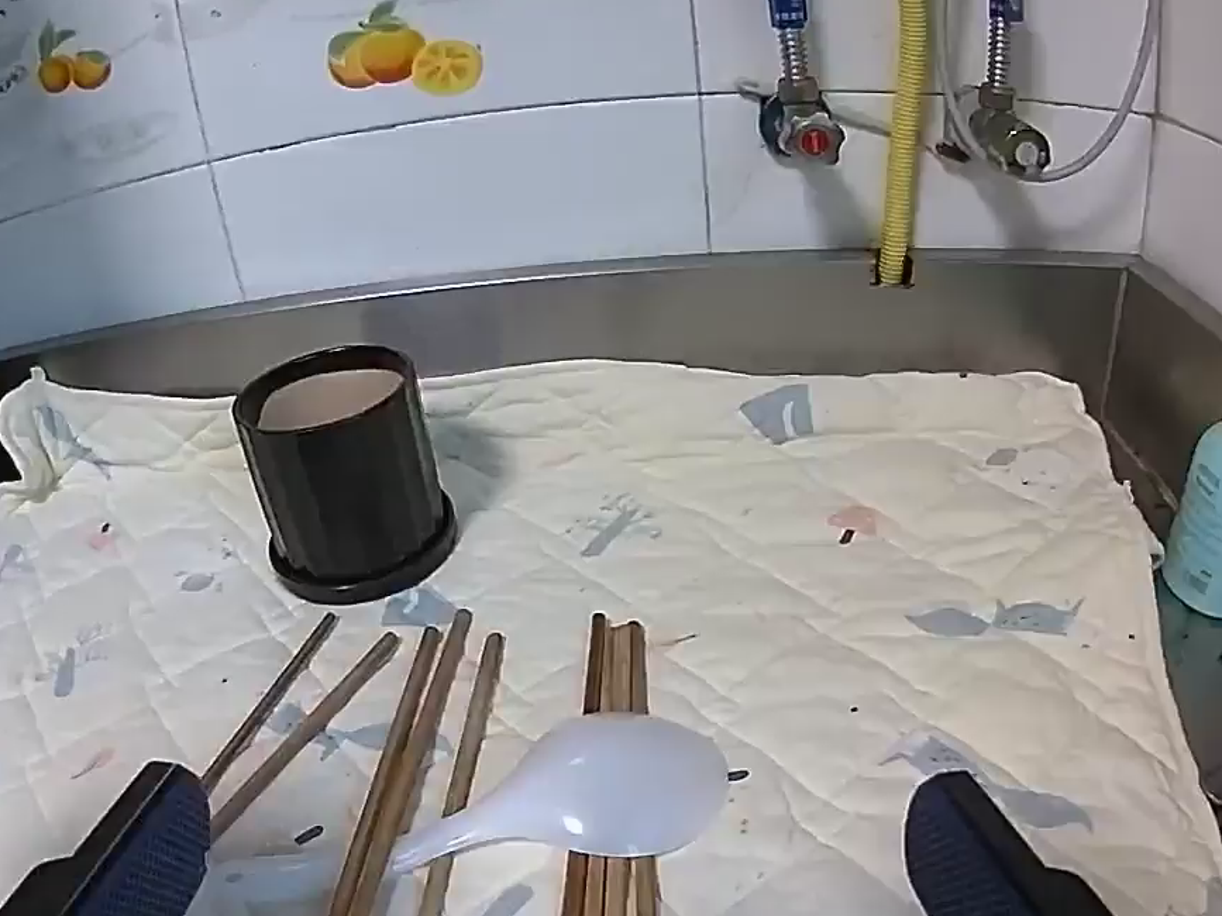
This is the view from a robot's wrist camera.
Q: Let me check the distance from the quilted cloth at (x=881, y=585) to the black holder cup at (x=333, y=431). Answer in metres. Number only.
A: 0.292
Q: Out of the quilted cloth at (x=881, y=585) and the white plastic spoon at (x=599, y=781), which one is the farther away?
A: quilted cloth
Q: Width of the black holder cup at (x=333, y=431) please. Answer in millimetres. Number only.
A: 97
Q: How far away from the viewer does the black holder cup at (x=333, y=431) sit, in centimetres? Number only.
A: 42.1
